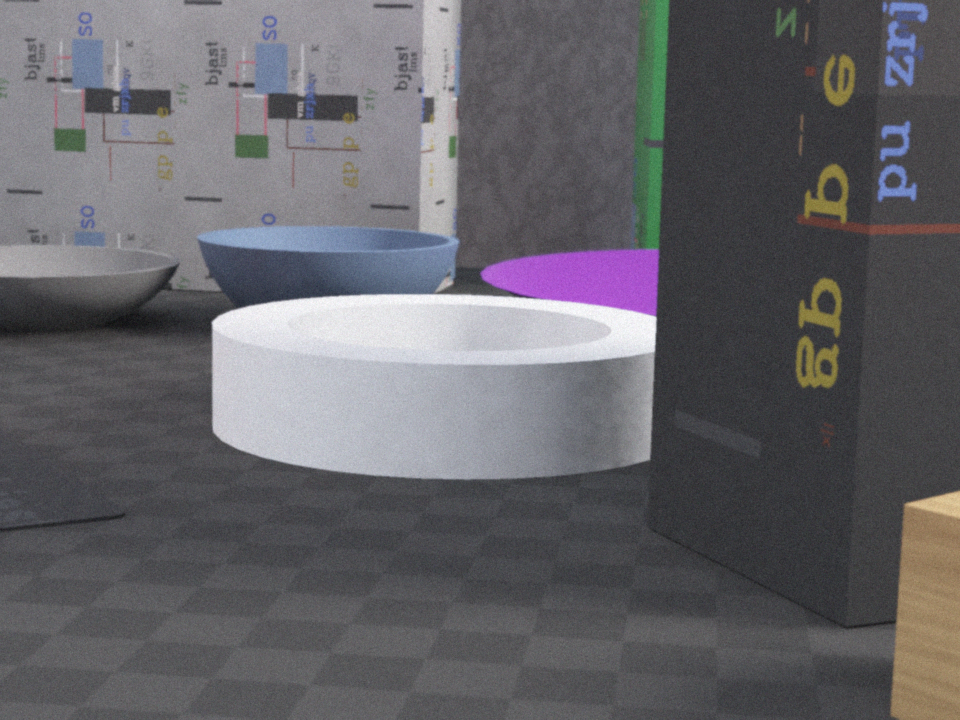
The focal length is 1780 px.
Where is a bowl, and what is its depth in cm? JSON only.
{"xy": [324, 269], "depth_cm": 52.6}
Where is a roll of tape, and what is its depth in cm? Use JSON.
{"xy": [433, 391], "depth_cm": 36.4}
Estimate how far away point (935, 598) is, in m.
0.23
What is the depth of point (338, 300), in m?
0.46
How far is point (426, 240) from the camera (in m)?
0.59
